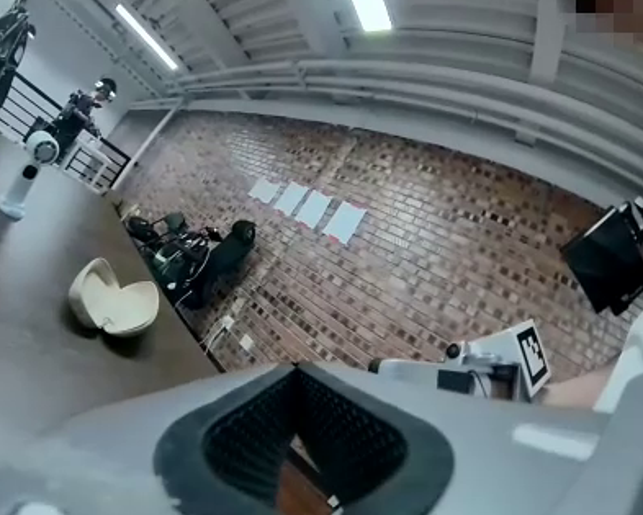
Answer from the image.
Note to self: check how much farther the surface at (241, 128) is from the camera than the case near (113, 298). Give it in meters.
2.27 m.
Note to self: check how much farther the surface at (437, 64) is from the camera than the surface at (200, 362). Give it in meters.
1.13 m.
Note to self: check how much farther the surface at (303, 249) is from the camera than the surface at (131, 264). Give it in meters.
1.23 m.
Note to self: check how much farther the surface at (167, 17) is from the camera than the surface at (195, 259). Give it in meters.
0.49 m.
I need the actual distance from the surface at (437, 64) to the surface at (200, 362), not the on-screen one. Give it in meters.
2.34 m.
